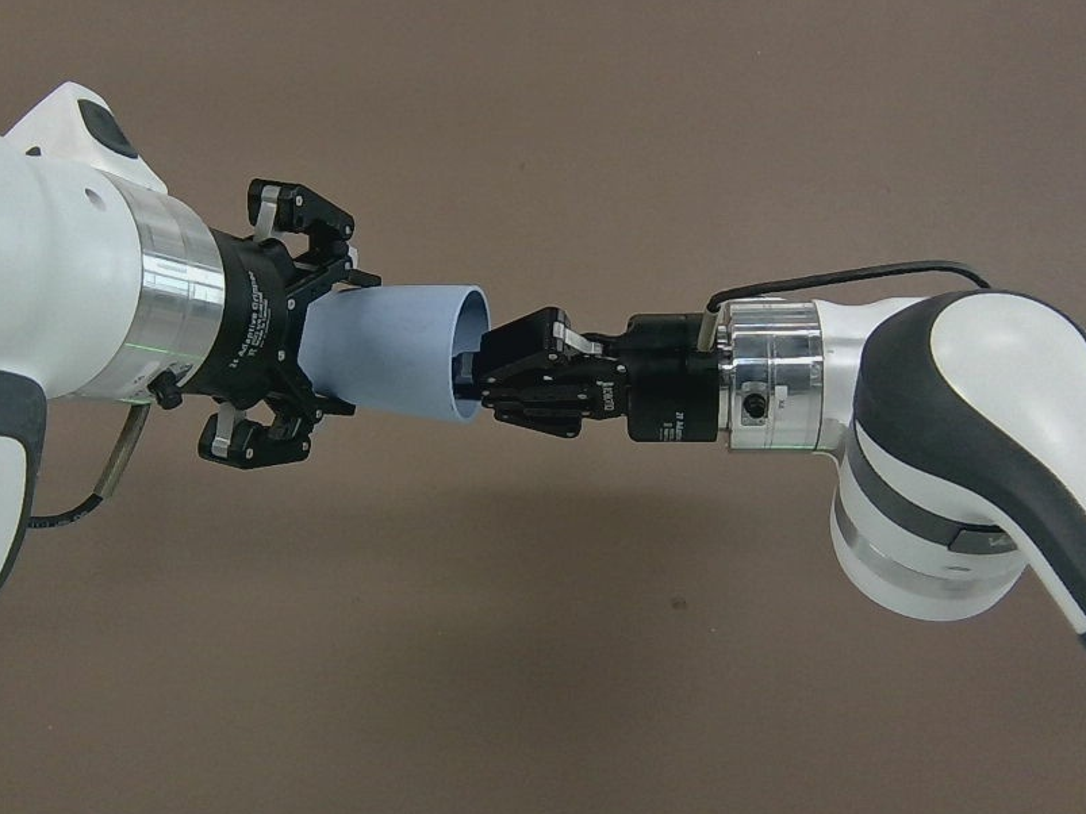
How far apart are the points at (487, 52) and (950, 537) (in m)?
0.659
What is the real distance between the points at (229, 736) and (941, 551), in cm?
64.5
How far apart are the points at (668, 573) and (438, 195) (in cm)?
41.3
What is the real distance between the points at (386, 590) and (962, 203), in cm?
65.3
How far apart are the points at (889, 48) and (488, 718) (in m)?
0.734
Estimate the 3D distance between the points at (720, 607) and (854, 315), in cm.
41.1
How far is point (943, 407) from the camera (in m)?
0.365
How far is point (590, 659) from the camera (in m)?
0.835
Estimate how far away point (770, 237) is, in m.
0.870
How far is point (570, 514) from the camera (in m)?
0.843
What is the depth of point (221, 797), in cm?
81.7
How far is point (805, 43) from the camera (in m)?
0.883
